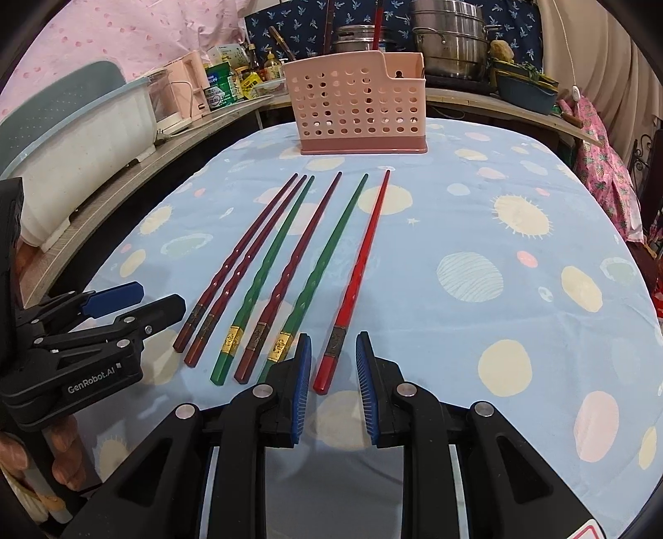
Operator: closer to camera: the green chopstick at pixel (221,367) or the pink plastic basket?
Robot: The green chopstick
